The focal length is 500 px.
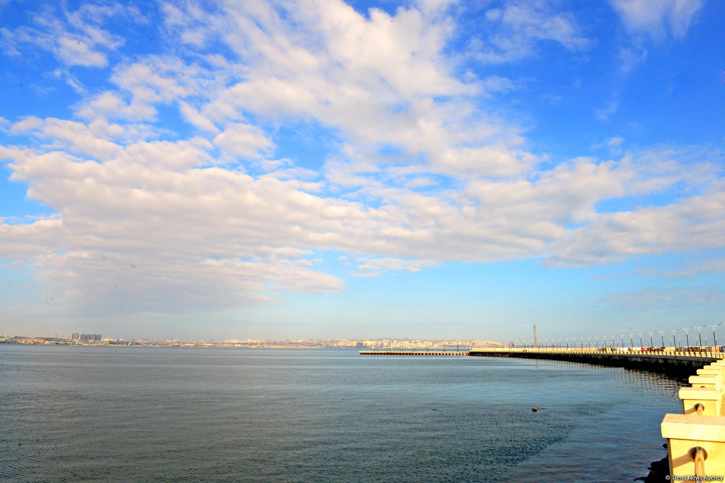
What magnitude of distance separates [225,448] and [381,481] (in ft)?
39.1

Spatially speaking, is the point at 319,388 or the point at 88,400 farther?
the point at 319,388

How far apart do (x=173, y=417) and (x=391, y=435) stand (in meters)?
20.1

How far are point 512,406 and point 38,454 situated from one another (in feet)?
131

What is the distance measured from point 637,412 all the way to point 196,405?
41947mm

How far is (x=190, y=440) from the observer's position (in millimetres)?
33500

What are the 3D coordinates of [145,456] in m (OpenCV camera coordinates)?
(-12.59, 12.48, 29.11)

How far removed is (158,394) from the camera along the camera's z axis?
60.6 meters

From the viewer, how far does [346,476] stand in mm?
24891

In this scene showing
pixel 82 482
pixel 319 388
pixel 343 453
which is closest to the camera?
pixel 82 482

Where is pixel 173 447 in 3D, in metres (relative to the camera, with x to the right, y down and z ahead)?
(-11.87, 12.91, 31.39)

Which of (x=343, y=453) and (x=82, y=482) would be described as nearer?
(x=82, y=482)

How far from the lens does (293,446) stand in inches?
1253

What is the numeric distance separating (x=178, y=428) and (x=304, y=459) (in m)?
14.2

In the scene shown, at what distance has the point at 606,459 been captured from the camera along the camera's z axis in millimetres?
27734

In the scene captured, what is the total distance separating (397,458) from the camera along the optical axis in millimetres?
28406

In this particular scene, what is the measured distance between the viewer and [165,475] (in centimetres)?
2548

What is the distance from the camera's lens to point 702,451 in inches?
220

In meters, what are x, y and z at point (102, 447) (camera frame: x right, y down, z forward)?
(-16.42, 12.99, 31.58)

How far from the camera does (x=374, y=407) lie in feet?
163

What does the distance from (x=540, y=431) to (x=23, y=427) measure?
1531 inches

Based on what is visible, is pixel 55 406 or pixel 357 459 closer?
pixel 357 459

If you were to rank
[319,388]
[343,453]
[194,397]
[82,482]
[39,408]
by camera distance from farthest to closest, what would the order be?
[319,388] > [194,397] > [39,408] > [343,453] > [82,482]
